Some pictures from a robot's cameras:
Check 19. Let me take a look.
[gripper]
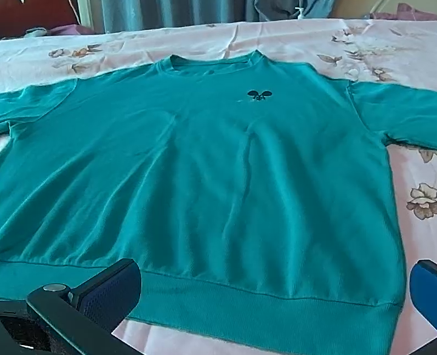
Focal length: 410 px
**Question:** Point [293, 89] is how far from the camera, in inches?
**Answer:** 23.9 inches.

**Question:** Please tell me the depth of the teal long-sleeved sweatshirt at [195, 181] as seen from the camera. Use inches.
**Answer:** 17.1 inches.

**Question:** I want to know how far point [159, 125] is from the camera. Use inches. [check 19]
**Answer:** 21.4 inches.

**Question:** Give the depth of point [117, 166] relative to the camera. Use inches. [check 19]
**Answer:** 18.5 inches.

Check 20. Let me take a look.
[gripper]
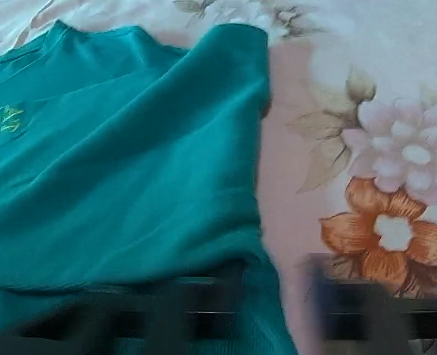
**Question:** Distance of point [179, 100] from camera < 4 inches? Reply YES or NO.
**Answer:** NO.

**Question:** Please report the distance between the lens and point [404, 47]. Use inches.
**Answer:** 10.3 inches.

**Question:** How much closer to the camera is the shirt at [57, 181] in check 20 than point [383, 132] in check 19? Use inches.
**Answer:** 10.3 inches.

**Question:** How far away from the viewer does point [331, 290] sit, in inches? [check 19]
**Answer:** 11.6 inches.

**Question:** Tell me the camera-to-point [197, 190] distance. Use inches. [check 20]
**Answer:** 7.4 inches.

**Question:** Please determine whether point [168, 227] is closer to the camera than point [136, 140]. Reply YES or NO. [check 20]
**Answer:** YES.

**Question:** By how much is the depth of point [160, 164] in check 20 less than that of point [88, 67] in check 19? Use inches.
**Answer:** 21.2 inches.

